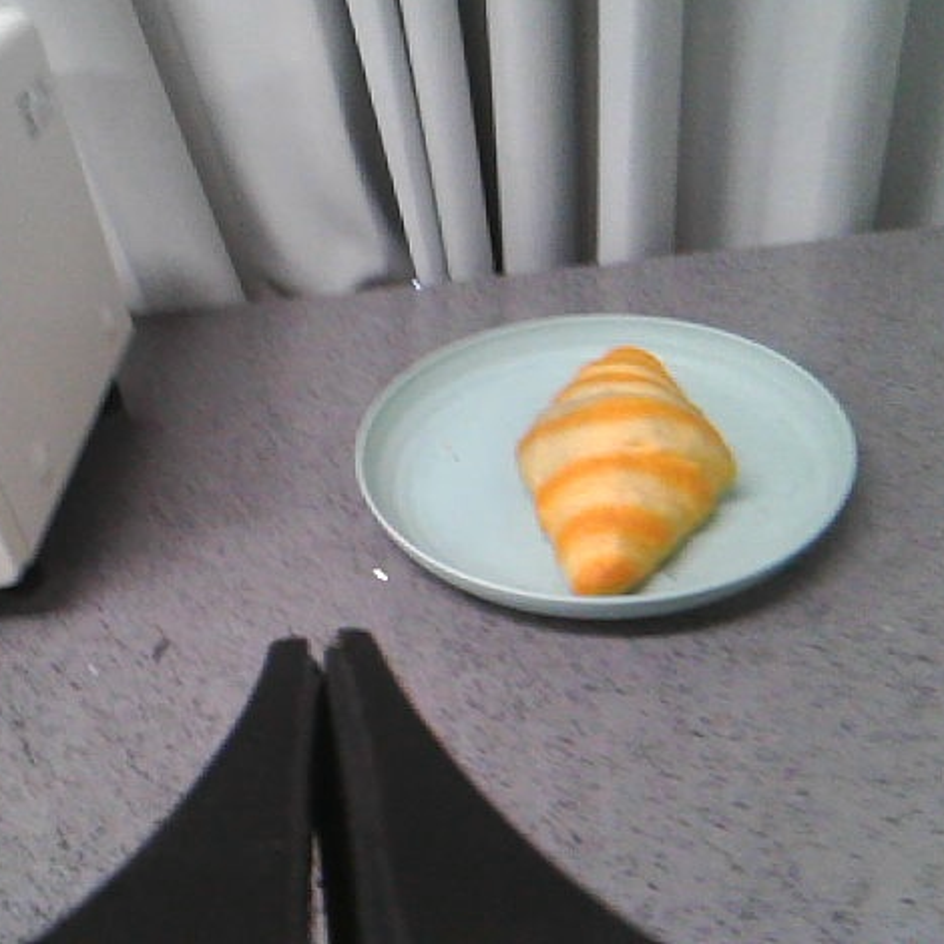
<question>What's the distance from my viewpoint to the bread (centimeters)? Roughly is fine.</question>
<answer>38 centimeters</answer>
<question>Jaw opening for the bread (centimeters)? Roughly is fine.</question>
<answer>8 centimeters</answer>
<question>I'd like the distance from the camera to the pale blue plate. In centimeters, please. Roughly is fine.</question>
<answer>45 centimeters</answer>
